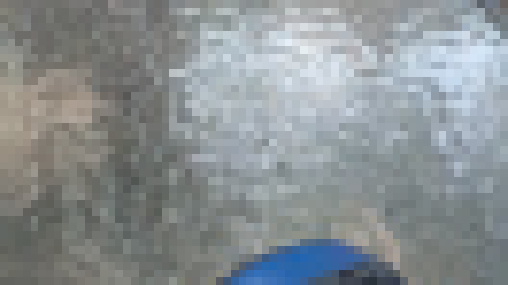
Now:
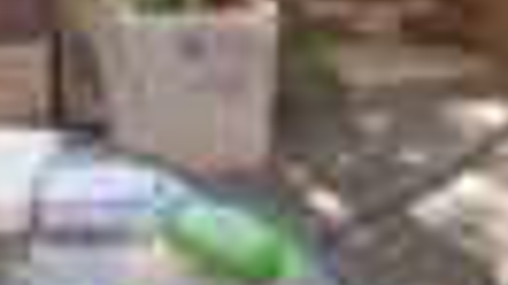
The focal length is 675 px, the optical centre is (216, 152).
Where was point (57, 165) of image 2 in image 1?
out of view
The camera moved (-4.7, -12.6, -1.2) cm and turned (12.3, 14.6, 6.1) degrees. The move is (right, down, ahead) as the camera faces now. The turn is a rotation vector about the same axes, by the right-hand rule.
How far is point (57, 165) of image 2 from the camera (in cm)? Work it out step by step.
In image 1: out of view, so can't triangulate
Depth by eye ≈ 58.3 cm
